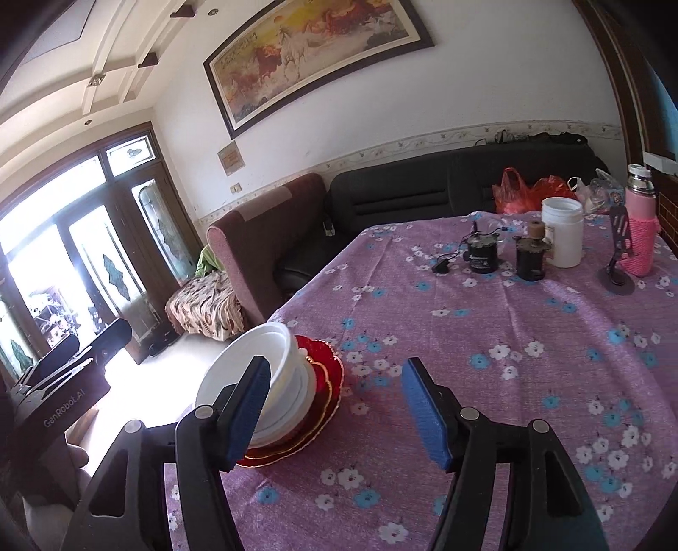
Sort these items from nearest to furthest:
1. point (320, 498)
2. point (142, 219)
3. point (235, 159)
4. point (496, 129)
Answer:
point (320, 498) → point (496, 129) → point (235, 159) → point (142, 219)

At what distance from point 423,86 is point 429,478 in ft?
6.046

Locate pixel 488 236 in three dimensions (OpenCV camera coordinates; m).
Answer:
(0.282, -0.103, 0.410)

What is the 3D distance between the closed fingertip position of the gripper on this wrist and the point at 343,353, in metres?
0.247

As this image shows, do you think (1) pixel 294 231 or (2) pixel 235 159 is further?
(2) pixel 235 159

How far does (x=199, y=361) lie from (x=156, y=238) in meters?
1.795

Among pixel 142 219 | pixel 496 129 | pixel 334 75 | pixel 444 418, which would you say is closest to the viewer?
pixel 444 418

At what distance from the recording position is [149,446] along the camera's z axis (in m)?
0.057

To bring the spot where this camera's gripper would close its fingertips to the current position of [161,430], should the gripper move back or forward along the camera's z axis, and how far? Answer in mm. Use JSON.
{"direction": "back", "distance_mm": 64}

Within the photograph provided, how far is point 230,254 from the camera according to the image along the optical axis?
4.371ft

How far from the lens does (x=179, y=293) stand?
2404 millimetres

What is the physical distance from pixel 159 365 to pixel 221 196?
77.11 inches

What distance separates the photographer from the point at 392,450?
22.3cm

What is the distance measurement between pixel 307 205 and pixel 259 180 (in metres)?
0.849

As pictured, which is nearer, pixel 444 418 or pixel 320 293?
pixel 444 418

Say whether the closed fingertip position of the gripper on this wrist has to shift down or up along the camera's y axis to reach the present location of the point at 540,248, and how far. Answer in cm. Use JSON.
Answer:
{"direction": "up", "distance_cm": 10.7}

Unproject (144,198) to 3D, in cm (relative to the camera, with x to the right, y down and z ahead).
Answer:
(-236.4, -117.0, 244.7)

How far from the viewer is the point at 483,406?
0.729 ft

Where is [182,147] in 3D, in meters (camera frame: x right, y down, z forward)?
(-1.864, -1.768, 2.412)

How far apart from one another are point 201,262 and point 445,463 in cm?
292.8

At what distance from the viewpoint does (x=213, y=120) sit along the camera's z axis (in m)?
2.009

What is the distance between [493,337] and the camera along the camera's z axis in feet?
0.953

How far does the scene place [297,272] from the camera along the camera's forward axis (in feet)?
4.779

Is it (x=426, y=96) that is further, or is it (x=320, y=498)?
(x=426, y=96)

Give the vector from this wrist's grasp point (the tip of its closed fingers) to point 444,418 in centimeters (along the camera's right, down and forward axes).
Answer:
(3.5, 0.4, -5.7)

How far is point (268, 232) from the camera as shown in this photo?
1501 mm

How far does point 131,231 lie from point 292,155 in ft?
6.993
